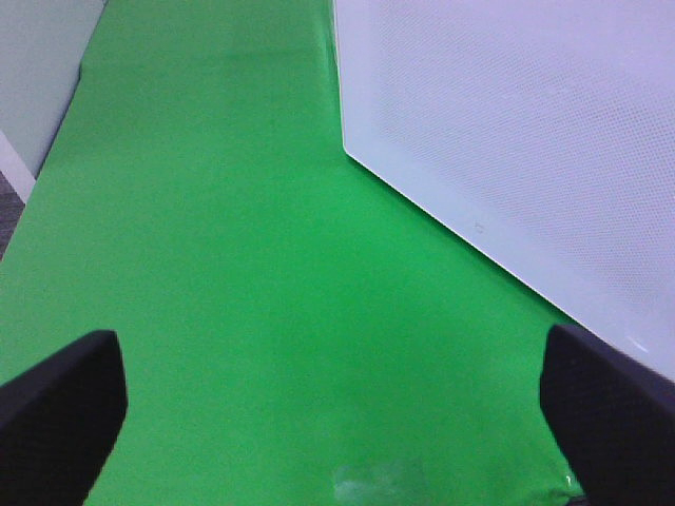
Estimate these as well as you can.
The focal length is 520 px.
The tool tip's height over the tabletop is 25.6 centimetres.
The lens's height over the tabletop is 36.7 centimetres.
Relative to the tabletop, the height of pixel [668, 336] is 5.3 centimetres.
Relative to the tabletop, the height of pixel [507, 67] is 18.2 centimetres.
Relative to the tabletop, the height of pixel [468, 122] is 12.7 centimetres.
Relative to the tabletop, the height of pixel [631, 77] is 20.6 centimetres.
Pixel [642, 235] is 11.5 centimetres above the tabletop.
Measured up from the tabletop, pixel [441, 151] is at 8.7 centimetres.
